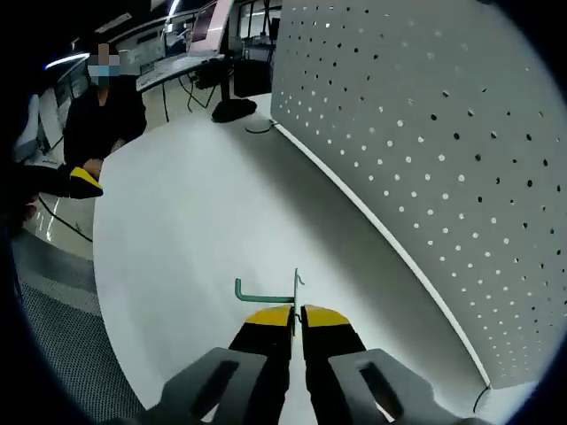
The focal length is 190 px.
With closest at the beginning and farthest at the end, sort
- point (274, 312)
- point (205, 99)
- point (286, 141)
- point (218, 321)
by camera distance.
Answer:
point (274, 312)
point (218, 321)
point (286, 141)
point (205, 99)

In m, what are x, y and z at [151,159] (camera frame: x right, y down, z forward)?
(-0.257, -0.104, 0.255)

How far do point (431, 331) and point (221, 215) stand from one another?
298 millimetres

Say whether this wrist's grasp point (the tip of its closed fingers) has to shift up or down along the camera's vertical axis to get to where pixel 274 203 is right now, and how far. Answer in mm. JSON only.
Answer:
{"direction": "up", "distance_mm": 73}

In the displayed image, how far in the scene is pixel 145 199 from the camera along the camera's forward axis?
209 millimetres

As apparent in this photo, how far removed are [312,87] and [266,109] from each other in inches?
7.99

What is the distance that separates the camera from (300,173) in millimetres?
266

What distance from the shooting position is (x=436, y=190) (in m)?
0.139

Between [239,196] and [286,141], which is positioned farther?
[286,141]

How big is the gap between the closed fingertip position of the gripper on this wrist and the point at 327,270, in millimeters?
67

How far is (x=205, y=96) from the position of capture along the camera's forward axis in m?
2.052

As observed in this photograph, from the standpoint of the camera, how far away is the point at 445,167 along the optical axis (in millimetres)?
122

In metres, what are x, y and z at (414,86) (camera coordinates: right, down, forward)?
(0.104, -0.114, 0.108)

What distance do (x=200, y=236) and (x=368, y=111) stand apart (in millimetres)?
230

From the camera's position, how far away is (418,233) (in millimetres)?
175

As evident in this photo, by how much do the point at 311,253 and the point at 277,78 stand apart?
28.6cm

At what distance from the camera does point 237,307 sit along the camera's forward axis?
6.20 inches

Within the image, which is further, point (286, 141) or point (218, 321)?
point (286, 141)

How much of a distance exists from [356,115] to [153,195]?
288 millimetres

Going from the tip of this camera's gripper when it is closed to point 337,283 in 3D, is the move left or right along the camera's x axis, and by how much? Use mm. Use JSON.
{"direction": "right", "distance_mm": 33}

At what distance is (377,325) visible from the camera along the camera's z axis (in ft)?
0.521

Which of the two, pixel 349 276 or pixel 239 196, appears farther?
pixel 239 196

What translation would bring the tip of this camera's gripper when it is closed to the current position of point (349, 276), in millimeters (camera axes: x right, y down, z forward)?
(48, 8, 61)

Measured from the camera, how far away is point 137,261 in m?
0.160

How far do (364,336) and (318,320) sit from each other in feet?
0.368

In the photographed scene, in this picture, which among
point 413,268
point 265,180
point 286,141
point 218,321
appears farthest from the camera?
point 286,141

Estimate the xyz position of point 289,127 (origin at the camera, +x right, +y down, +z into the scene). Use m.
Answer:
(-0.009, -0.156, 0.297)
